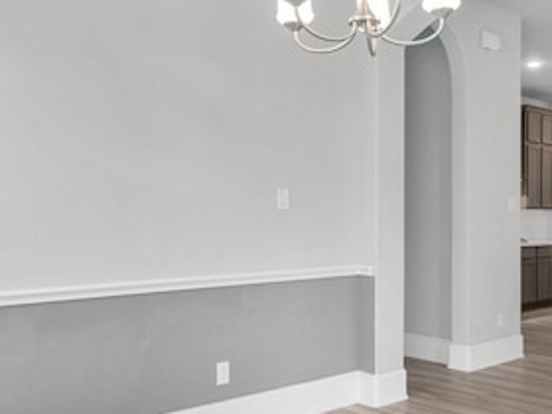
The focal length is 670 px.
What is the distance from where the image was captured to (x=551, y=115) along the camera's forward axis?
29.6 ft

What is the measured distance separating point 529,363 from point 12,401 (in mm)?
4087

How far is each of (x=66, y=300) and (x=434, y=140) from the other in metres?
3.50

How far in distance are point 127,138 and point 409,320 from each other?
3.38 metres

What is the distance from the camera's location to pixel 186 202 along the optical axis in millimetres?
3686

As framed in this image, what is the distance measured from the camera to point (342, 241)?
4.39m

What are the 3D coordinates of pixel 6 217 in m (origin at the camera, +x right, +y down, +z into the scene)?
(-1.19, 0.05, 3.16)

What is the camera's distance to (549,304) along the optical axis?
28.6 ft

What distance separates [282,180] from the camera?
4072 millimetres

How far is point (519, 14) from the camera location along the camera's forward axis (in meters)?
5.82

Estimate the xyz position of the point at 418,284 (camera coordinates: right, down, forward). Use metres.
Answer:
(1.26, 0.68, 5.75)

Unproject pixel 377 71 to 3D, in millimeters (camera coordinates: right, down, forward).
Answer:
(685, -894, 4437)

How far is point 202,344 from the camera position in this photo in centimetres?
375

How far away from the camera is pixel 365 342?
447 centimetres

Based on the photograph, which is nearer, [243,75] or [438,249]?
[243,75]

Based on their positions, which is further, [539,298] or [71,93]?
[539,298]

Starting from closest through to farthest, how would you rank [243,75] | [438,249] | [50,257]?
[50,257]
[243,75]
[438,249]

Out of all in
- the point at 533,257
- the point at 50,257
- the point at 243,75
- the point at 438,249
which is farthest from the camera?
the point at 533,257

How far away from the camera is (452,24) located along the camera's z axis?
5176 mm

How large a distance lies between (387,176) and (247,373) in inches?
62.3

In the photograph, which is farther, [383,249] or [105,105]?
[383,249]

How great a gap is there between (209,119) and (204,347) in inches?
49.9

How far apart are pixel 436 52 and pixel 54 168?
3.58 meters
